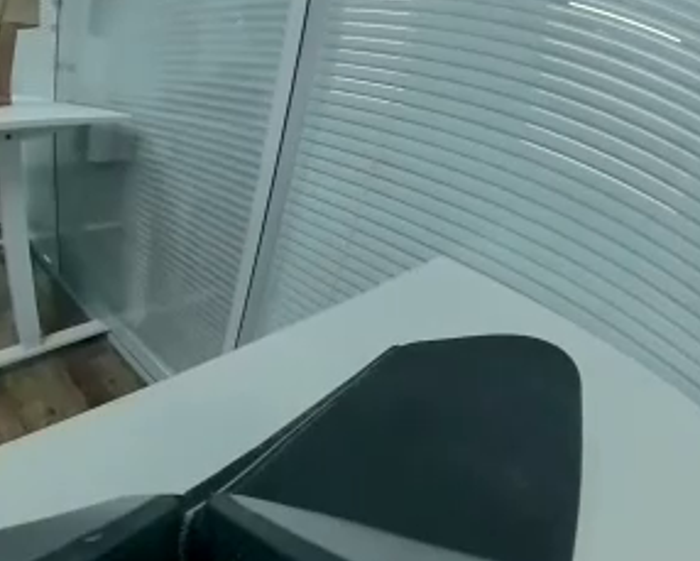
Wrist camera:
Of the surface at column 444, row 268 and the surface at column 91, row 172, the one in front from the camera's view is the surface at column 444, row 268.
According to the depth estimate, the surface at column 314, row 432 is 16.8 cm from the camera.
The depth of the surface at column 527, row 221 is 53.0 cm.
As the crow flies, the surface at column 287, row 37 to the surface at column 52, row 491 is 71.1 cm.
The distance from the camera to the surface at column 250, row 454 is 14.7 cm.
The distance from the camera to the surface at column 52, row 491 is 9.4 cm.
